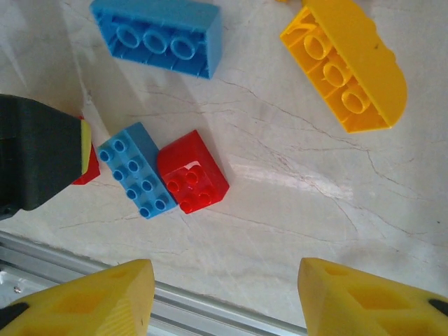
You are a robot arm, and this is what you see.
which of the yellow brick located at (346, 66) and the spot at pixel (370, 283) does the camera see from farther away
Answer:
The yellow brick located at (346, 66)
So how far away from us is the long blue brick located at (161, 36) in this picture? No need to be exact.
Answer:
5 inches
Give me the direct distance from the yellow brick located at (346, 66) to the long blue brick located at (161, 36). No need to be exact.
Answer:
4 inches
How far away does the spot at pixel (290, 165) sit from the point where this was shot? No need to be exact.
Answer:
7 inches
